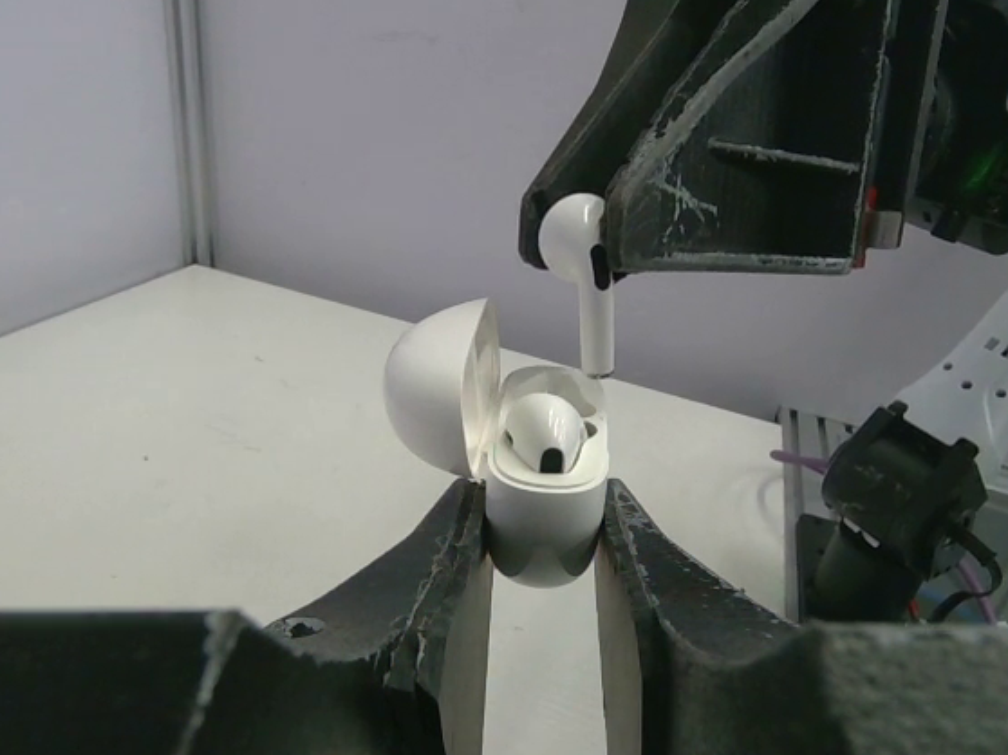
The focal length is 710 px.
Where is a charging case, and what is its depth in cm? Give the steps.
Position in the image: (448, 401)
Endpoints: (429, 318), (595, 537)
Size in pixels = sqrt((595 - 429)**2 + (537 - 318)**2) = 275 px
Actual size ~ 4.8 cm
Depth = focal length * actual size / size in pixels = 710 * 4.8 / 275 = 12.4 cm
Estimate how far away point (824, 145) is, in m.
0.163
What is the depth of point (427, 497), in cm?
53.3
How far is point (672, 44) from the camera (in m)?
0.151
